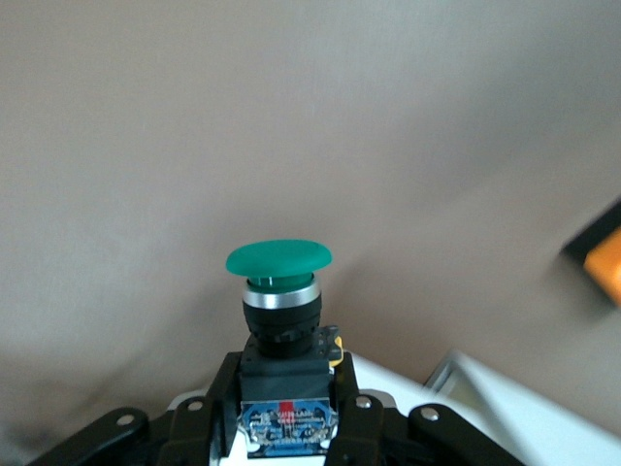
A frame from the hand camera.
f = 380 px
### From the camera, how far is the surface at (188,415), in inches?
4.4 in

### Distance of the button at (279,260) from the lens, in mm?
134 mm

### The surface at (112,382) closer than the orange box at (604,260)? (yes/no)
no

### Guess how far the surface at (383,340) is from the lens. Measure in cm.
36.7 cm

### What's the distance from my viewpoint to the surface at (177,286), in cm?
34.8 cm

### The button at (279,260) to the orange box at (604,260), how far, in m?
0.299 m

